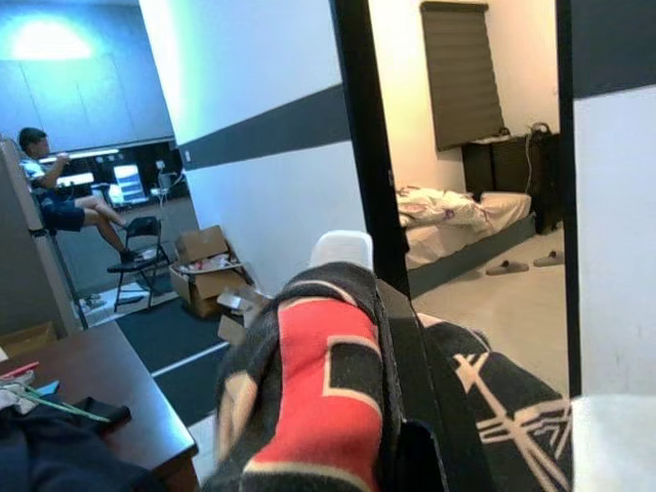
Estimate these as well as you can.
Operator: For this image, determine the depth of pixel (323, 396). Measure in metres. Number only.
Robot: 0.068
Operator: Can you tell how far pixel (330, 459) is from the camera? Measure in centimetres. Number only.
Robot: 6.1
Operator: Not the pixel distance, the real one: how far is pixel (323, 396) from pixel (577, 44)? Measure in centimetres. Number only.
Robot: 104.2
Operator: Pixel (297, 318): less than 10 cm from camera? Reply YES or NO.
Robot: YES
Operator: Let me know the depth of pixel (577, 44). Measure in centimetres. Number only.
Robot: 86.4
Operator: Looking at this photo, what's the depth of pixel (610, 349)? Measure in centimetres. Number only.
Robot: 100.3
